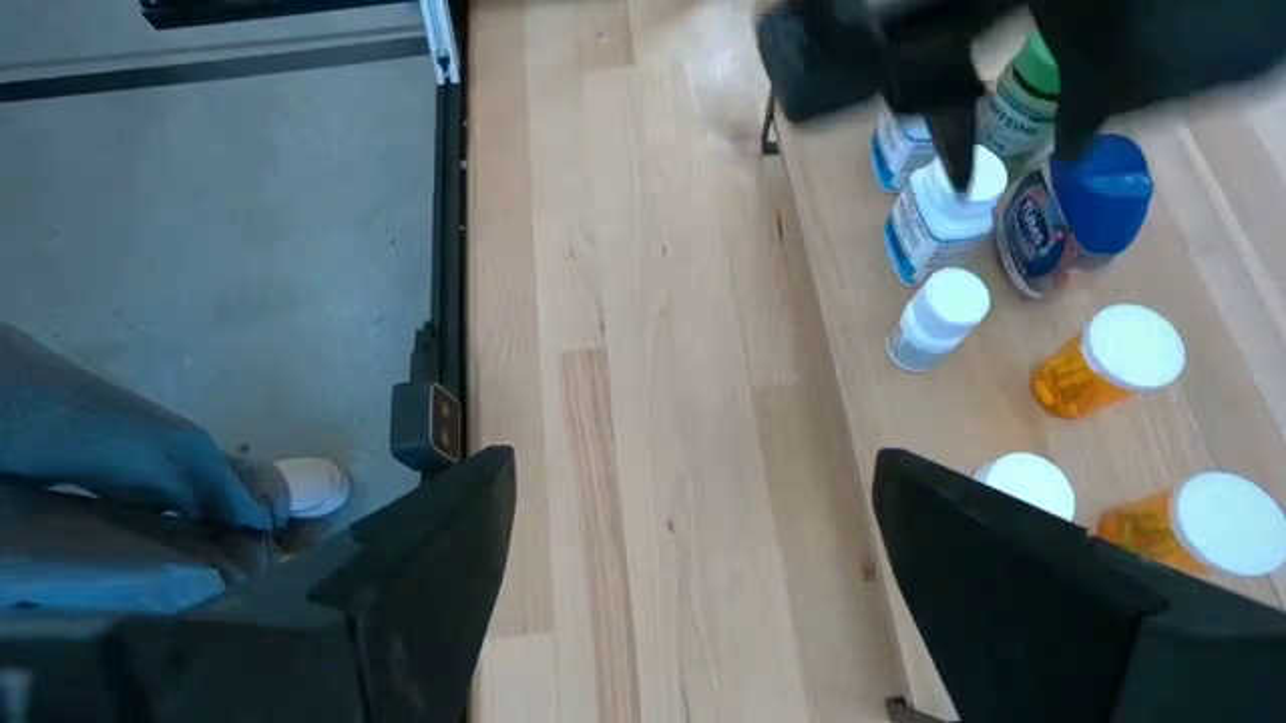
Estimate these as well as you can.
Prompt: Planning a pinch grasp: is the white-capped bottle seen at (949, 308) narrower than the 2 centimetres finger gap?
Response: No.

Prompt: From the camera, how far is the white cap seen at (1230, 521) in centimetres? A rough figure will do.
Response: 29 centimetres.

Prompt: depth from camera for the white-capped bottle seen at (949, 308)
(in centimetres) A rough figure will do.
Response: 33 centimetres.

